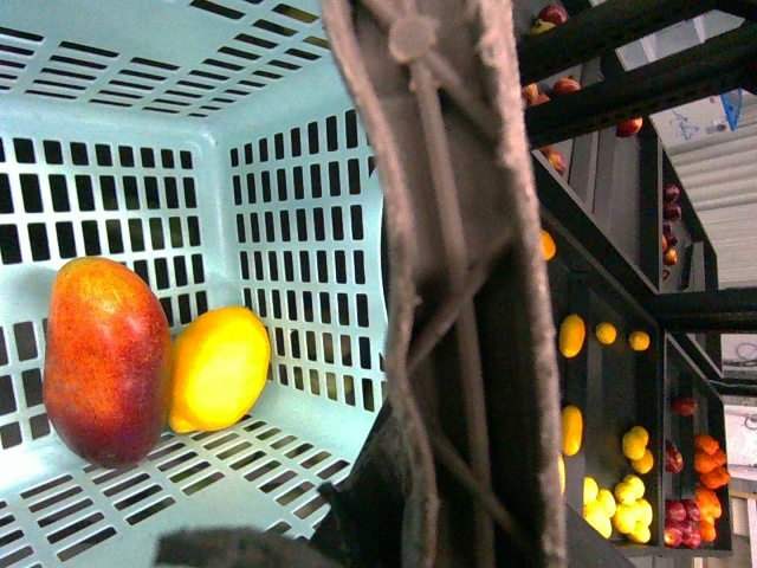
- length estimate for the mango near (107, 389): 10.6 cm
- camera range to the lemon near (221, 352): 29.6 cm
